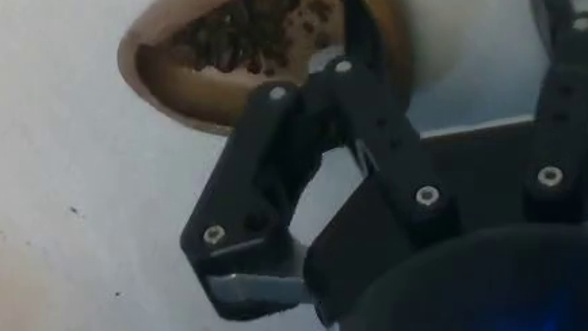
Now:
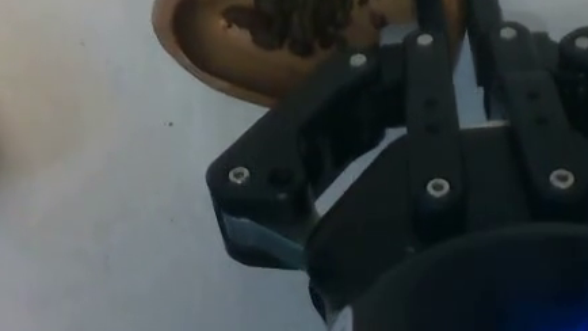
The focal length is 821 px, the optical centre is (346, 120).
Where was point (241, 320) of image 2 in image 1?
out of view
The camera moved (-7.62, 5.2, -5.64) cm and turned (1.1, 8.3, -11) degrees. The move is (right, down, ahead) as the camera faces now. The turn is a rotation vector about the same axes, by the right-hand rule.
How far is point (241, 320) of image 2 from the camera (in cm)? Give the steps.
Match in image 1: out of view, so can't triangulate
Depth by eye ~ 47.7 cm
